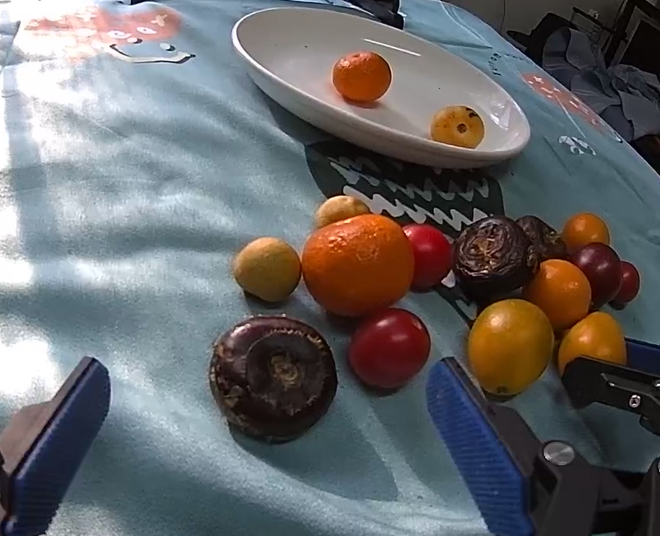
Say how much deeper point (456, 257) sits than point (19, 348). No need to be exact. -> 9cm
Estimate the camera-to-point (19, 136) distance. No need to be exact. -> 20cm
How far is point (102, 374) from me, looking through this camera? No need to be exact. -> 11cm
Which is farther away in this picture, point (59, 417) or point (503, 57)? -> point (503, 57)
